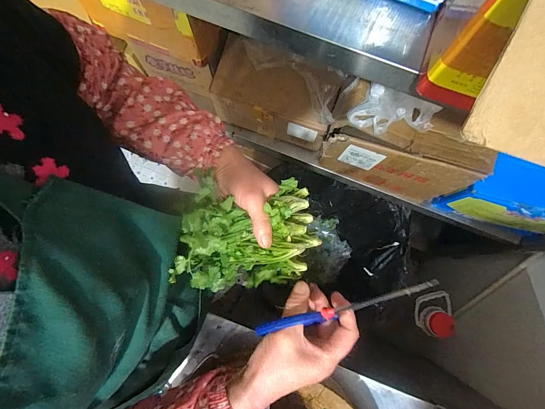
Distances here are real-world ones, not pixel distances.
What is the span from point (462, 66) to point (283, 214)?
0.795ft

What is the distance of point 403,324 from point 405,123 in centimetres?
81.6

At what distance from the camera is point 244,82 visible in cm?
65.6

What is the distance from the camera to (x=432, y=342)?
957 millimetres

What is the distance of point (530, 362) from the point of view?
70.0 centimetres

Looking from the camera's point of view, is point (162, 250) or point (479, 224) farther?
point (479, 224)

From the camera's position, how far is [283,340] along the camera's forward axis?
28.2cm

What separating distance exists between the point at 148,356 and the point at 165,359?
3.3 cm

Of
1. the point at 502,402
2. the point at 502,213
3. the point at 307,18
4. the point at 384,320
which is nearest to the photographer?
the point at 307,18

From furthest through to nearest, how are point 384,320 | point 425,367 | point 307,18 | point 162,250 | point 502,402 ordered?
point 384,320 → point 425,367 → point 502,402 → point 307,18 → point 162,250

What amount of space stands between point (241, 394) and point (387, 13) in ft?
1.613

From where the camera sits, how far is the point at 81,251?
0.712 ft

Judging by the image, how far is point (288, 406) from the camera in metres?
0.460

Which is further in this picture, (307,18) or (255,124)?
(255,124)

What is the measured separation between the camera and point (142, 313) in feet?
0.962

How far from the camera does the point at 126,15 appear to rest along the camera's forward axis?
1.833 feet

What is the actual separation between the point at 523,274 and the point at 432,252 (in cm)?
32.2

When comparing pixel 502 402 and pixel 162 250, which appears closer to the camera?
pixel 162 250

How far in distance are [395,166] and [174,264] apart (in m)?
0.499

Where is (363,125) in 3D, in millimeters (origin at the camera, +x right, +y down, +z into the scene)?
(186, -162, 577)

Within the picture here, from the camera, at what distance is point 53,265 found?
197 millimetres

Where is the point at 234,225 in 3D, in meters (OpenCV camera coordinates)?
(-0.047, 0.026, 0.347)

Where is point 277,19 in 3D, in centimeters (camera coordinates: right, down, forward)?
(0.7, -25.0, 38.1)
